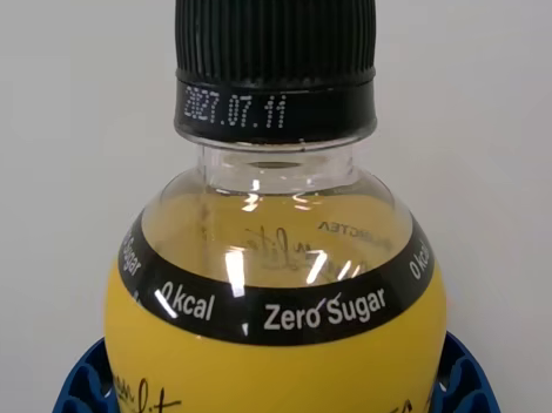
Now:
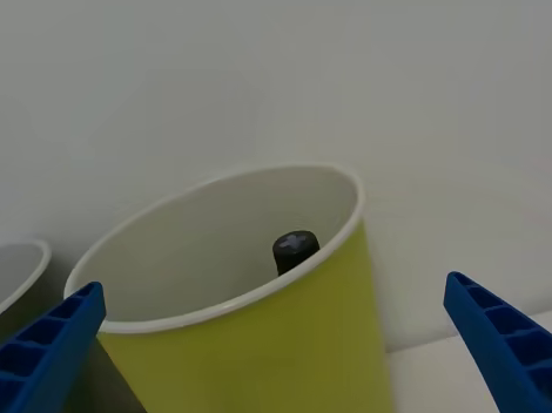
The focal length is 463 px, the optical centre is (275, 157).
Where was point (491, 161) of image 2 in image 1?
out of view
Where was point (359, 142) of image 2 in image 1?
out of view
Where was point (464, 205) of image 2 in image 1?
out of view
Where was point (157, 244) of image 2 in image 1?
out of view
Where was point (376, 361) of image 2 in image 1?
out of view
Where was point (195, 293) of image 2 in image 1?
out of view
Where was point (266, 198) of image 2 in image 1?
out of view
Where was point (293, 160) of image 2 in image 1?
out of view
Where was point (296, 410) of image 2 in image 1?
out of view
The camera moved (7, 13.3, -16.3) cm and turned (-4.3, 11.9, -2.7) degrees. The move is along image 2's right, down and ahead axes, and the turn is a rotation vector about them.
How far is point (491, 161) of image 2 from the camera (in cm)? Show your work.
In image 1: out of view, so can't triangulate
Depth by eye ~ 41.1 cm
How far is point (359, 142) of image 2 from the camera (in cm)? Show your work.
In image 1: out of view, so can't triangulate
Depth by eye ~ 40.3 cm
